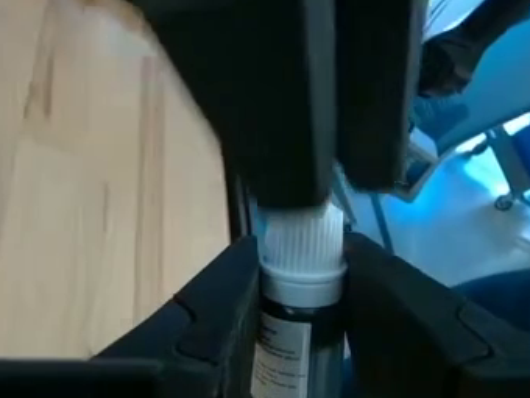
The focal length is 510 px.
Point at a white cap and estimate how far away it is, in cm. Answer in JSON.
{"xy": [303, 264], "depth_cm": 9.3}
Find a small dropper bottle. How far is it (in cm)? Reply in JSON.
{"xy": [296, 383], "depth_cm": 9.6}
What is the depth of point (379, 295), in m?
0.078
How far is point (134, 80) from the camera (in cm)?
45.9
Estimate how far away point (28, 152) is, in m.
0.348
